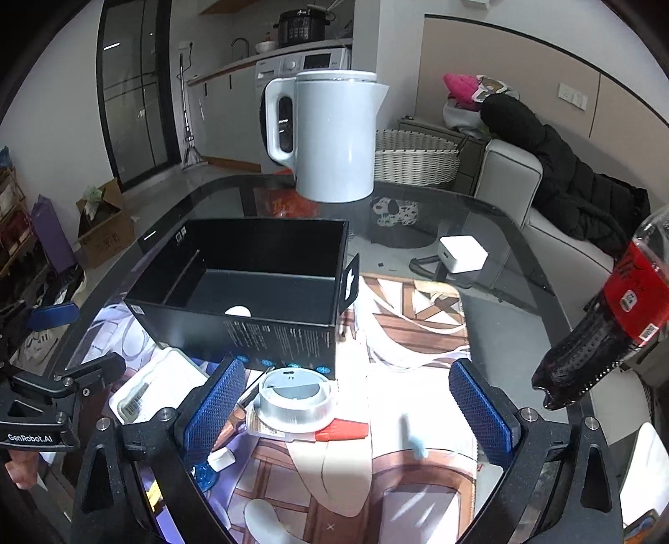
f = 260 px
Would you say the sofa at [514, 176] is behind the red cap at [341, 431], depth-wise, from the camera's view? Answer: Yep.
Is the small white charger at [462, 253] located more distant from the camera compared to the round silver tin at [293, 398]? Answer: Yep.
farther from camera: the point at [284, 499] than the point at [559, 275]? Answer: Nope.
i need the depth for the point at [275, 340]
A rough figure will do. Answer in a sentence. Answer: The camera is 16 cm from the point at [275, 340].
